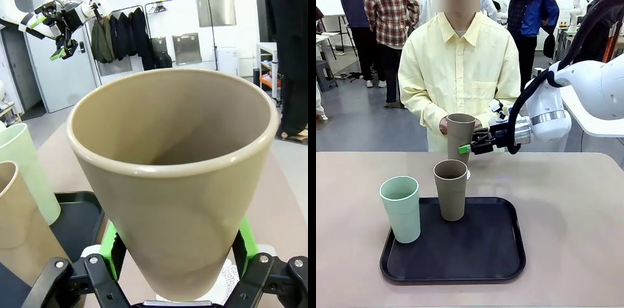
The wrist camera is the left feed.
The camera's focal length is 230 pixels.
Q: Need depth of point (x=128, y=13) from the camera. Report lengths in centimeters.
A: ~318.6 cm
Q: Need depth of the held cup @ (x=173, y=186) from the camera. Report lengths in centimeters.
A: ~6.2 cm
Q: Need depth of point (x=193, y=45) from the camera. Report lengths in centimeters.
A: ~347.1 cm
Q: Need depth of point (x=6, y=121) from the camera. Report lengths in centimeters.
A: ~286.9 cm
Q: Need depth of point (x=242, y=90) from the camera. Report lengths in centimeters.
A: ~9.7 cm
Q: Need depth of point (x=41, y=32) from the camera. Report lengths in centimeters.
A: ~61.3 cm
